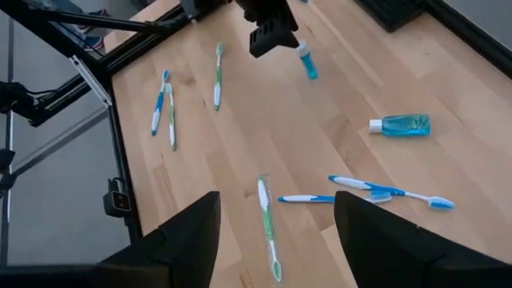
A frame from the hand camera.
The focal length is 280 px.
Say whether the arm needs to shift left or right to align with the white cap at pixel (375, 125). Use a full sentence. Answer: To reach the white cap at pixel (375, 125), the hand has to go right.
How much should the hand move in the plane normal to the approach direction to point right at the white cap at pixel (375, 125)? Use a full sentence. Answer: The in-plane displacement from the gripper axis to the white cap at pixel (375, 125) amounts to 0.195 metres right and 0.067 metres down.
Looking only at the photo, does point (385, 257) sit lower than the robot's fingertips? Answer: Yes.
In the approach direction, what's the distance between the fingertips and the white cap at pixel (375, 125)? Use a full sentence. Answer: The forward distance from the fingertips along the tool axis to the white cap at pixel (375, 125) is 0.374 metres.
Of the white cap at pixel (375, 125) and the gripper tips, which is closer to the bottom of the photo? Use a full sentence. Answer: The gripper tips are closer to the bottom edge than the white cap at pixel (375, 125).
